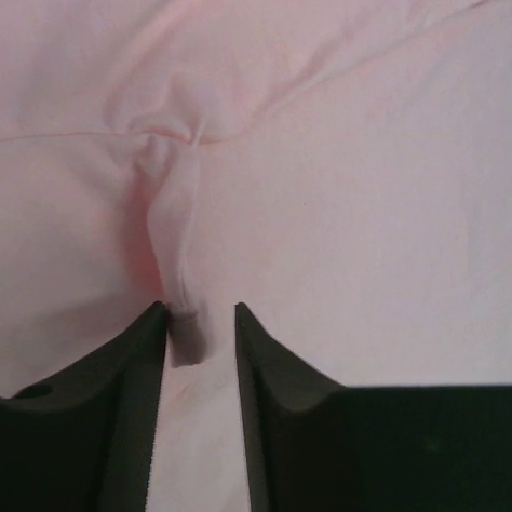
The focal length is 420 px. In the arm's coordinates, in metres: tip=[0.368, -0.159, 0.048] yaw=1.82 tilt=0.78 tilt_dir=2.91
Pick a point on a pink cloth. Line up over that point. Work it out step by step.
Pink cloth: at (332, 161)
Going straight down, the gripper lands at: (174, 285)
Error right in the picture ≈ 0.080 m
Error up in the picture ≈ 0.050 m
Picture right, in the arm's axes = (cos(yaw), sin(yaw)) = (cos(1.82), sin(1.82)) = (-0.247, 0.969)
Picture up, in the arm's axes = (-sin(yaw), cos(yaw)) = (-0.969, -0.247)
Move = error right * picture right + error up * picture up = 0.080 * (-0.247, 0.969) + 0.050 * (-0.969, -0.247) = (-0.068, 0.065) m
Goal = tip + move = (0.368, -0.159) + (-0.068, 0.065) = (0.300, -0.094) m
Length of the move = sqrt((-0.068)^2 + 0.065^2) = 0.094 m
Lined up before the move (within 0.02 m)? 0.094 >= 0.02, so no
